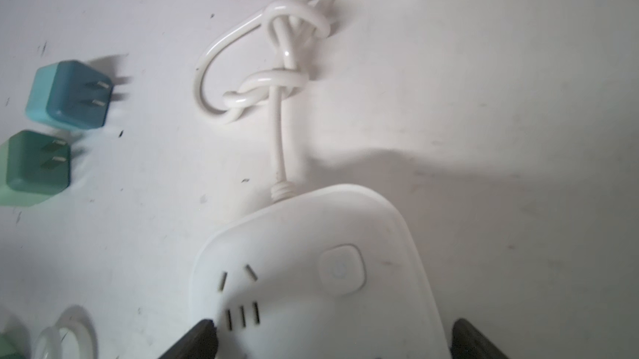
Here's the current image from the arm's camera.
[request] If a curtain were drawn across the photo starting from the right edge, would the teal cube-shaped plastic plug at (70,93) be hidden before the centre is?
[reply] no
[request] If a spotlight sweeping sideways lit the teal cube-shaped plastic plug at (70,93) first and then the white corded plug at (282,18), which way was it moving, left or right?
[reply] right
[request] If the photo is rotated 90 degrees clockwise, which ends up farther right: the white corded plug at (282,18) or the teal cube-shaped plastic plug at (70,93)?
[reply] the white corded plug
